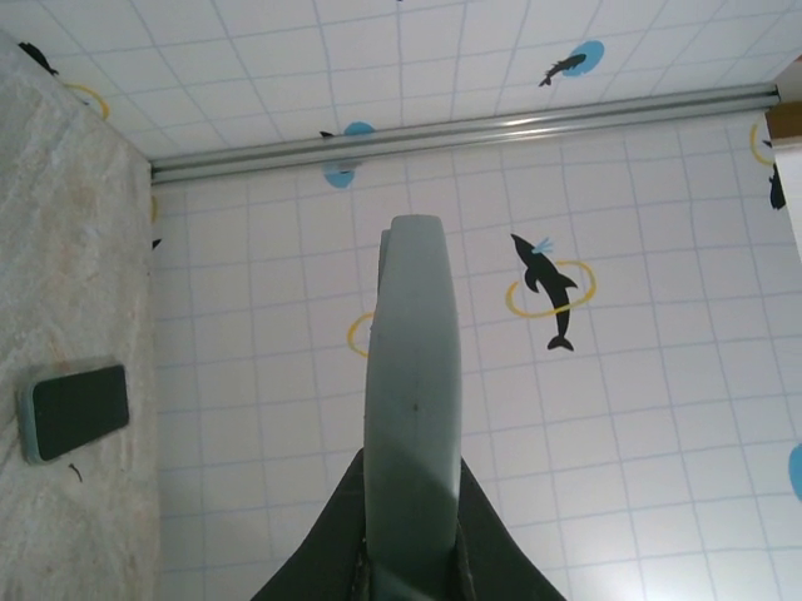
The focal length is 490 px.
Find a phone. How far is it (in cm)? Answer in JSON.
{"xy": [70, 410], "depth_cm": 45.8}
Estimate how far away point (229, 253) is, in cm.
74.6
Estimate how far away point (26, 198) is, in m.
0.451
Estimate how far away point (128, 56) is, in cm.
53.0
